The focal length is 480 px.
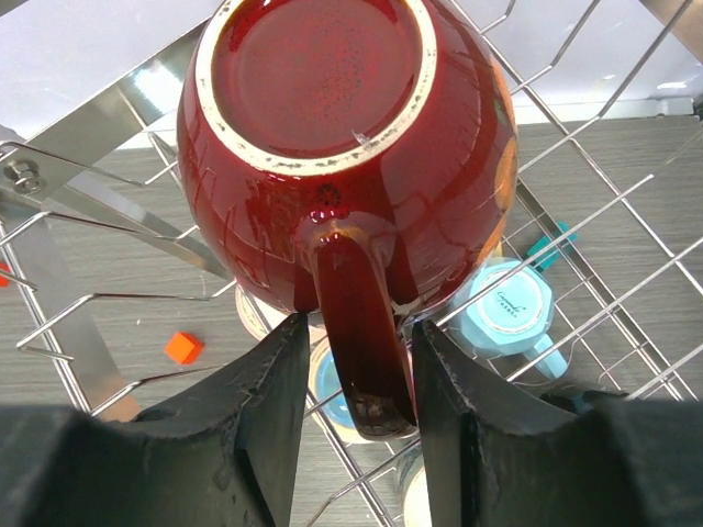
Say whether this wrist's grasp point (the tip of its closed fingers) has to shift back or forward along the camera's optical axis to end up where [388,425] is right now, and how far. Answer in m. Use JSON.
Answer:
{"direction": "back", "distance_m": 0.028}

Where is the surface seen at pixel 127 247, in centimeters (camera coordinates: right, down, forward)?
(-26.3, -1.9, 56.9)

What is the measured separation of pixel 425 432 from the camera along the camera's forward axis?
0.360 ft

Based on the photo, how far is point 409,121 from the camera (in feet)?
0.341

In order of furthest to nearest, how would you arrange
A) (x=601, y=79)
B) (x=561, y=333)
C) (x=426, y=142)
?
(x=601, y=79) → (x=561, y=333) → (x=426, y=142)

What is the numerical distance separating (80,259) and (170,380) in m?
0.187

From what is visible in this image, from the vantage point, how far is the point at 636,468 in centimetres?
3.1

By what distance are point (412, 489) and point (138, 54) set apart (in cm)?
45.7

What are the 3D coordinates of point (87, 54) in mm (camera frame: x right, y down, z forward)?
(-254, -201, 465)

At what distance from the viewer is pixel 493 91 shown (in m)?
0.122

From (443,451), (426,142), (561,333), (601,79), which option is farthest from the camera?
(601,79)

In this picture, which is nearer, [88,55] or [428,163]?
[428,163]

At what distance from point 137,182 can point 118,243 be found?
7.6 centimetres

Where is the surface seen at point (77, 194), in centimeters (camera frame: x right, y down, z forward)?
(-12.0, -3.0, 21.1)

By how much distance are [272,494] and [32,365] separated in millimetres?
586

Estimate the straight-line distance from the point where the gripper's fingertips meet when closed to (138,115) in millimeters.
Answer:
127

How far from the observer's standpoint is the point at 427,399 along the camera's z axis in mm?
107

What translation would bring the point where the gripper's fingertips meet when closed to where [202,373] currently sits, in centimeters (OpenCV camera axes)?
(-16.5, 10.1, 37.6)

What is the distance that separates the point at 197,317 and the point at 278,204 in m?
0.464

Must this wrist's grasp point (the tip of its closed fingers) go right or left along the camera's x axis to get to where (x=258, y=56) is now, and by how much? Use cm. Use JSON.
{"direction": "left", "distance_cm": 2.3}

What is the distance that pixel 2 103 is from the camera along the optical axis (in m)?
0.549

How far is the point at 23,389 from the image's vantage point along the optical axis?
54.9cm

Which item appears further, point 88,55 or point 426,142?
point 88,55

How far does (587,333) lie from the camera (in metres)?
0.467

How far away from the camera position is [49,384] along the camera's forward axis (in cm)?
54.6

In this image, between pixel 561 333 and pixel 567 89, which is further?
pixel 567 89
